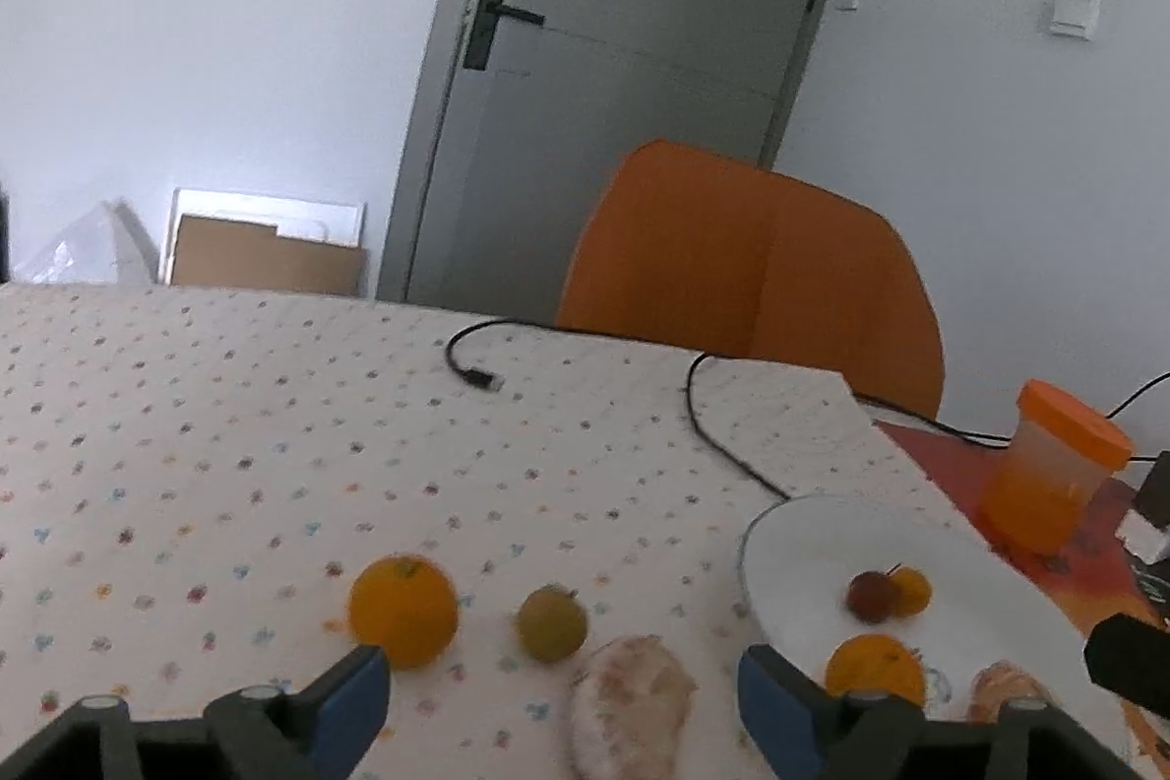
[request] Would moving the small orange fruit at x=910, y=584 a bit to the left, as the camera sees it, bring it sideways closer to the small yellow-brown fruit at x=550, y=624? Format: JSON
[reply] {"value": "yes"}
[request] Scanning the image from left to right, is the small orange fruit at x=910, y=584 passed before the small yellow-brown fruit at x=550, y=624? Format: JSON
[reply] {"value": "no"}
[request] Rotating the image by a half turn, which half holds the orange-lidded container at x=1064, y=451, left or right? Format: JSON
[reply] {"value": "left"}
